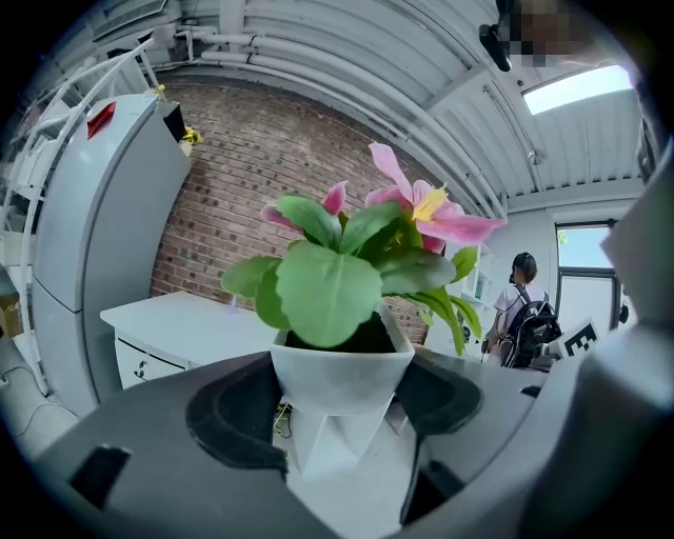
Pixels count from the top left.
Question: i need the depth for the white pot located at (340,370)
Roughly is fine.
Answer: 58 mm.

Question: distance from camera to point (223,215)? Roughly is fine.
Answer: 843 mm.

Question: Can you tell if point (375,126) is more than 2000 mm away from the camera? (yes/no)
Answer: No.

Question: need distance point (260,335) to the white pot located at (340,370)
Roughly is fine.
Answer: 717 mm.

